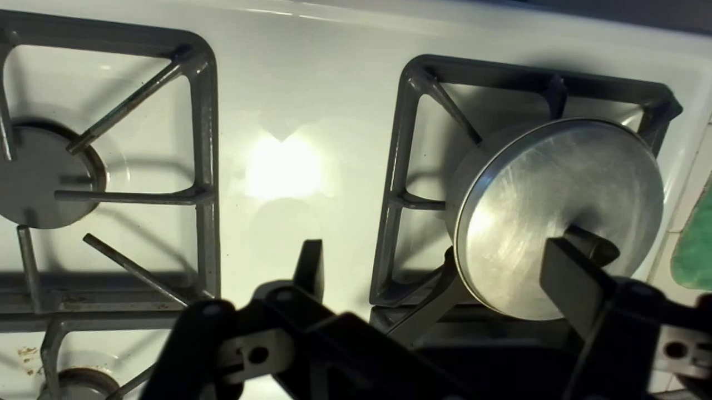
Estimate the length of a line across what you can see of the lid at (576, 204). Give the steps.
Actual size ~ 15.7 cm
Endpoints: (460, 274), (654, 158)
Size in the image = sqrt((654 - 460)**2 + (274 - 158)**2) = 226 px
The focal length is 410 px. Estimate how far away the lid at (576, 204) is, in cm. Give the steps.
Distance from the camera = focal length * actual size / size in the image = 410 * 15.7 / 226 = 28.5 cm
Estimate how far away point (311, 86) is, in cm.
32.0
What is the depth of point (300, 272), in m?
0.129
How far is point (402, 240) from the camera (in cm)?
38.7
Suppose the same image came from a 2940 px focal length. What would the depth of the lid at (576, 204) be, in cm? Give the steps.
Distance from the camera = focal length * actual size / size in the image = 2940 * 15.7 / 226 = 204.2 cm
